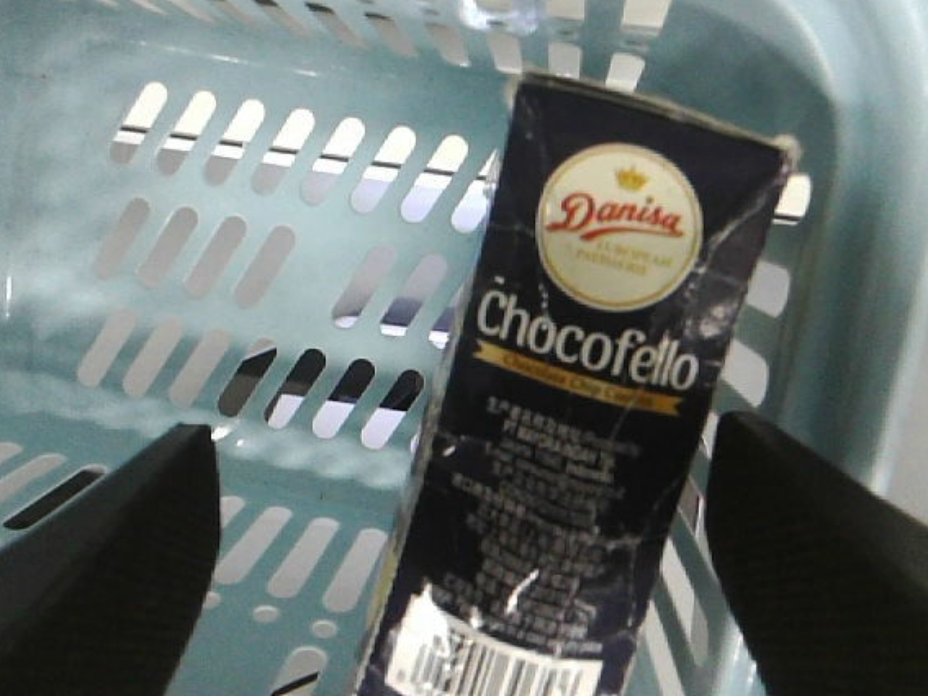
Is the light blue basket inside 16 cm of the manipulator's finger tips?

no

